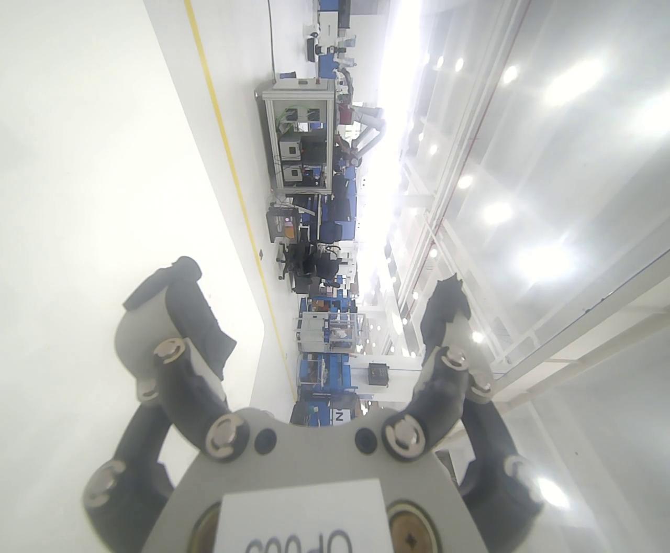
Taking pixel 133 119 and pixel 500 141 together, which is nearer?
pixel 133 119

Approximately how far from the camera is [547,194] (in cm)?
318.1

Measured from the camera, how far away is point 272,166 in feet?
11.00

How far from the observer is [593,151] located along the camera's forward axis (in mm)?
2623

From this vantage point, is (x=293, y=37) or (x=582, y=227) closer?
(x=582, y=227)

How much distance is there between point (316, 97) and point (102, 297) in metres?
3.23

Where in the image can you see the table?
(104,157)

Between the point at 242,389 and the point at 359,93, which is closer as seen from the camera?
the point at 242,389

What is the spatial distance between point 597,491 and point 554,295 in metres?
2.85

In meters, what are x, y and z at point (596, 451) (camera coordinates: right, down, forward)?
(3.947, 2.544, 3.354)

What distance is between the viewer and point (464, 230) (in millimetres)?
4968

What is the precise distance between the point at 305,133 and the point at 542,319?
14.734ft

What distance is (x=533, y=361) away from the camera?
3.65 meters

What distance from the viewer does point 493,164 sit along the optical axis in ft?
13.17

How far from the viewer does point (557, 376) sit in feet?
12.18

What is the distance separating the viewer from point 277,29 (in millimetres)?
3339

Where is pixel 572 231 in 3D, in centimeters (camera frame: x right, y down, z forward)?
(317.0, -54.9, 294.9)

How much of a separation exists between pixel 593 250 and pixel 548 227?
0.61m
